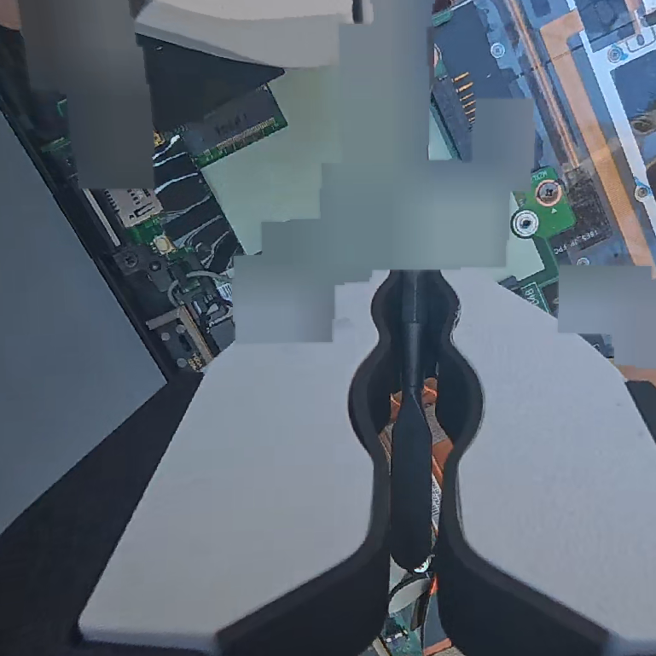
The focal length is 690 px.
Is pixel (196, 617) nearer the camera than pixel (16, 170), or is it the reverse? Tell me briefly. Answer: Pixel (196, 617), it seems.
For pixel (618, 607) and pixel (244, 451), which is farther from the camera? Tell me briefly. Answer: It would be pixel (244, 451).
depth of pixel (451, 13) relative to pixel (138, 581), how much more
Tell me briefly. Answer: 3.4 inches farther.
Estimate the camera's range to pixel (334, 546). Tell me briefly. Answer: 2.9 inches or so.
